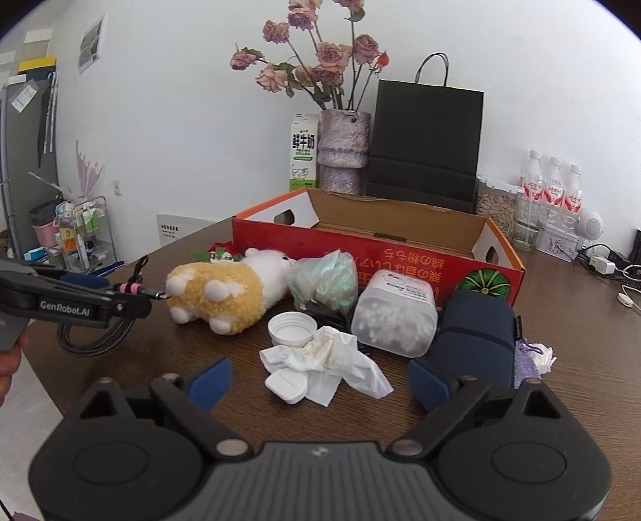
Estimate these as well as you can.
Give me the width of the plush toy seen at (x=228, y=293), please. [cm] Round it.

It's about 6 centimeters across.

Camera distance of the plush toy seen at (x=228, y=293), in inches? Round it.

Roughly 9 inches.

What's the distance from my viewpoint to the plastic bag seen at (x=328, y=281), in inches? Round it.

Approximately 10 inches.

